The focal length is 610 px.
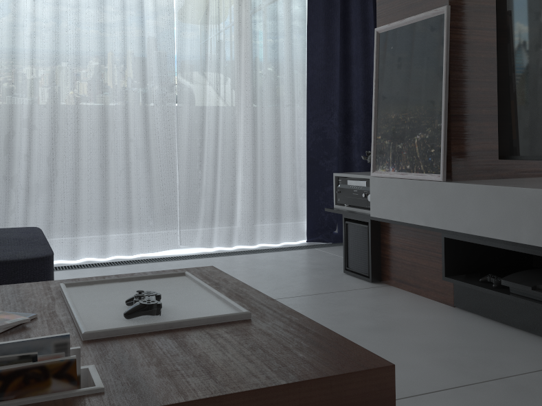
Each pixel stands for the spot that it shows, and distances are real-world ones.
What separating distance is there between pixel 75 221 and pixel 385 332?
201cm

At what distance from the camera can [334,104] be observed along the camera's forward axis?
4.08 meters

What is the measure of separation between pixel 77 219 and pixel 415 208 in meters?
1.93

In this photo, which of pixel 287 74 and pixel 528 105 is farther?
pixel 287 74

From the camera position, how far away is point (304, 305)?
2547mm

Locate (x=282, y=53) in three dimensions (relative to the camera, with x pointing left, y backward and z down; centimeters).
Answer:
(-8, -398, -100)

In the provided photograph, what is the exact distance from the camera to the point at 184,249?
12.9ft

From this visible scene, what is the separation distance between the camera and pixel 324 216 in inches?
164

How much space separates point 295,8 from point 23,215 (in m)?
2.18

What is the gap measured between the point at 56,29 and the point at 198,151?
3.60 feet

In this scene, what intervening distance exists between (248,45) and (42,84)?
1.30m

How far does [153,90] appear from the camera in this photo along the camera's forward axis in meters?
3.64

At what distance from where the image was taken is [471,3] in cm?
244

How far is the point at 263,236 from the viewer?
13.2 ft

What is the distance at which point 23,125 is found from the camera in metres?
3.35

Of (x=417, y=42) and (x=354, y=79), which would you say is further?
(x=354, y=79)

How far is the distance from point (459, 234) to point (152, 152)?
6.42 feet

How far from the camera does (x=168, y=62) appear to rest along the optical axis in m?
3.64

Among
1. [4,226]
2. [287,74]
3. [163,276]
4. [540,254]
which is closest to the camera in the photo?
[163,276]

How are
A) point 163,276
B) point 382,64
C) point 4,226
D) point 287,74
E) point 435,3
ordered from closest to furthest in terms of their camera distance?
point 163,276, point 435,3, point 382,64, point 4,226, point 287,74

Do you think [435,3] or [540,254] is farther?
[435,3]

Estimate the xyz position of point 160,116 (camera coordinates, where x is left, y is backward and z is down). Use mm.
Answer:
(676, -3650, -530)

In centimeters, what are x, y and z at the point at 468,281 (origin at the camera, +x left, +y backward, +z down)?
(-75, -238, 29)
